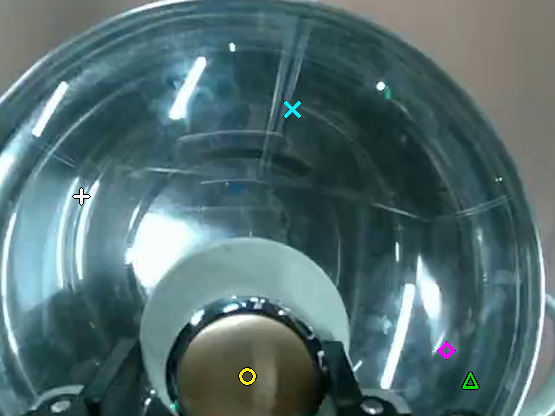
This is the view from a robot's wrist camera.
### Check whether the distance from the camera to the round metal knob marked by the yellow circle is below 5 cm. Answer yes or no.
No.

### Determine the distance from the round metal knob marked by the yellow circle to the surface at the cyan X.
It's about 14 cm.

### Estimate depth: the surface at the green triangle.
Approximately 20 cm.

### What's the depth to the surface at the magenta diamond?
It's about 21 cm away.

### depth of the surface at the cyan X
It's 22 cm away.

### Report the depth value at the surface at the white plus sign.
21 cm from the camera.

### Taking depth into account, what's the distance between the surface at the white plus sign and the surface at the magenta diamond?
I'd say 18 cm.

